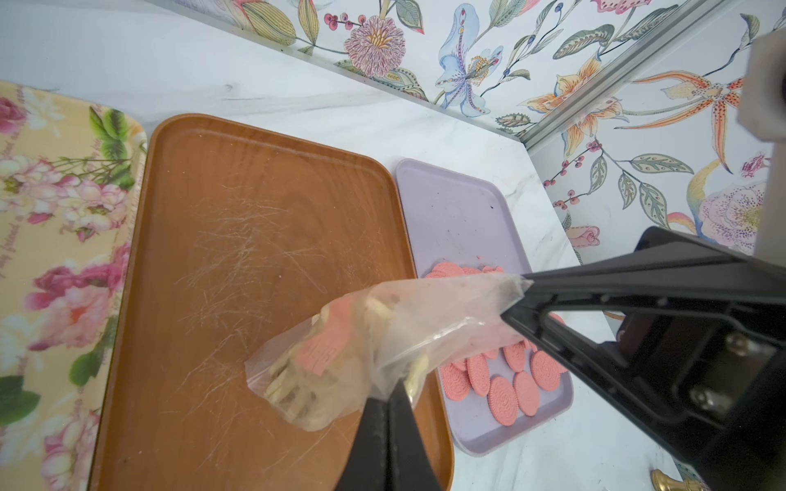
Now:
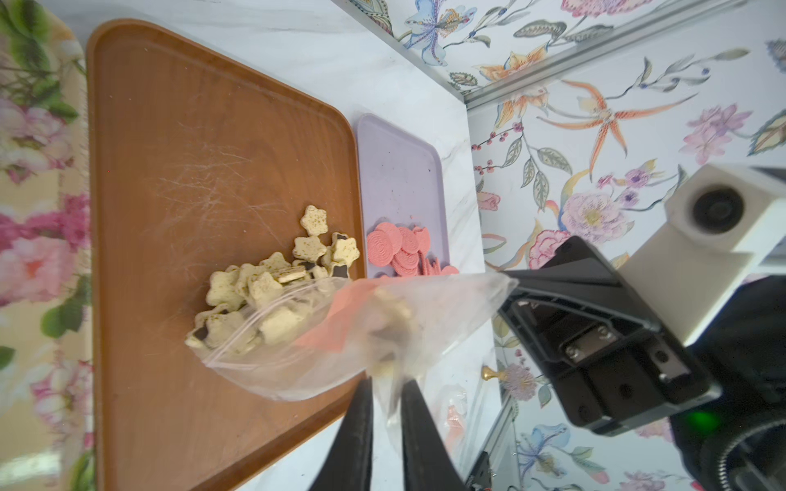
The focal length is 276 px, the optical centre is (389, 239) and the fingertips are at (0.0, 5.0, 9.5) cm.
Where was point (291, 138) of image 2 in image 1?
[328, 188]
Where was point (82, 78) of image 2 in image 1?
[143, 155]
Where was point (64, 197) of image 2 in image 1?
[115, 250]
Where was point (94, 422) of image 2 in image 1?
[87, 488]
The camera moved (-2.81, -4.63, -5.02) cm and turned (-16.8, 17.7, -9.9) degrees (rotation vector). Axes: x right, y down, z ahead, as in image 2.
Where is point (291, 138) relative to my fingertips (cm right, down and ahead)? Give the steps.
In image 1: (328, 188)
Lens distortion: small
Corrected for the turn = (328, 188) rotated by (16.8, -17.7, 9.9) degrees = (235, 61)
Shift in y = 61 - 138 = -77 px
Pixels from centre = 61 - 239 = -178 px
Depth = (focal length · move down - pixels from centre · move ahead) / shift = (276 · (-4.63) - (-178) · (-5.02)) / (-77) = (-1277.88 - 893.56) / (-77) = -2171.44 / (-77) = 28.2 cm
Right of the camera ≈ -10.0 cm
Down from the camera ≈ -9.7 cm
From the fingertips = (right, down, depth) - fingertips = (-10.0, -9.7, 28.2) - (0.0, 5.0, 9.5) = (-10.0, -14.7, 18.7) cm
Would closing now pinch that exact spot? no
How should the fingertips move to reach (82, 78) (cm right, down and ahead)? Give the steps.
In image 1: (143, 155)
Lens distortion: small
Corrected for the turn = (143, 155) rotated by (16.8, -17.7, 9.9) degrees = (-141, -118)
Shift in x = -141 - 82 = -223 px
Pixels from centre = -141 - 389 = -530 px
Depth = (focal length · move right - pixels from centre · move ahead) / shift = (276 · (-2.81) - (-530) · (-5.02)) / (-223) = (-775.56 - 2660.6) / (-223) = -3436.16 / (-223) = 15.4 cm
Right of the camera ≈ -17.2 cm
Down from the camera ≈ -8.4 cm
From the fingertips = (right, down, depth) - fingertips = (-17.2, -8.4, 15.4) - (0.0, 5.0, 9.5) = (-17.2, -13.4, 5.9) cm
Would closing now pinch that exact spot? no
